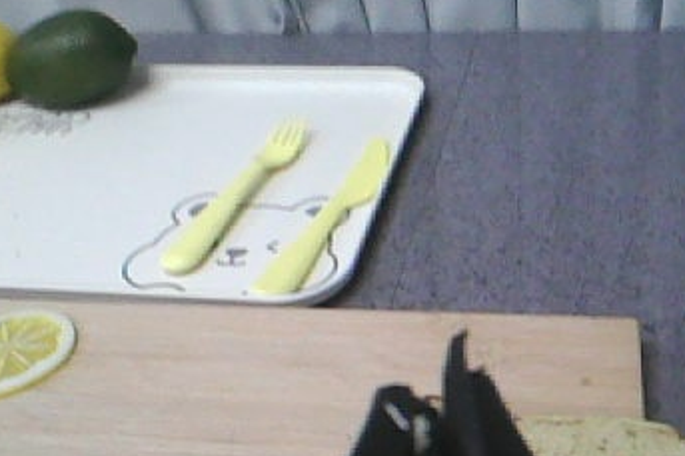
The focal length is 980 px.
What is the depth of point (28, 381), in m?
0.43
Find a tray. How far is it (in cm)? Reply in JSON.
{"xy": [36, 201], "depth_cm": 59.2}
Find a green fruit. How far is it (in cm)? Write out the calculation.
Pixel: (72, 59)
Edge pixels: (12, 89), (127, 31)
Span in the image = sqrt((127 - 12)^2 + (89 - 31)^2) = 129 px
True span: about 8.7 cm
Depth = focal length * true span / span in the image = 980 * 8.7 / 129 = 66.1 cm
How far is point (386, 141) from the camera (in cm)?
61.8
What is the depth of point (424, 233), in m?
0.54
